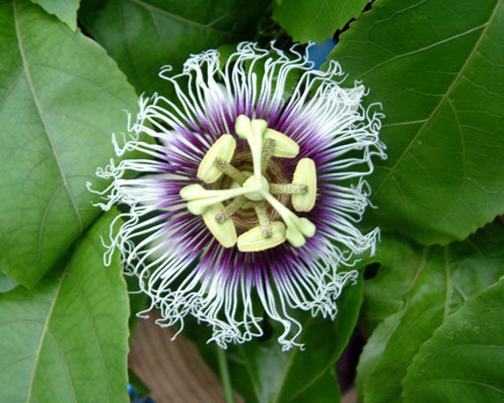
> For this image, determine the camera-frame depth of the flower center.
It's roughly 0.216 m from the lens.
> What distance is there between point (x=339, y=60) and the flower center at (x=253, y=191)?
About 0.034 m, straight-line.
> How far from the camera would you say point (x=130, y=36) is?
About 0.240 m from the camera.
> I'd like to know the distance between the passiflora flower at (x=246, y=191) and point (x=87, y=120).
About 0.041 m, straight-line.
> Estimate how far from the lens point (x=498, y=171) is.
0.228 m from the camera.
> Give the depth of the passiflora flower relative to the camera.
0.216 m, roughly.
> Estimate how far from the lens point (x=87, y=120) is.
The camera is 0.231 m from point (x=87, y=120).
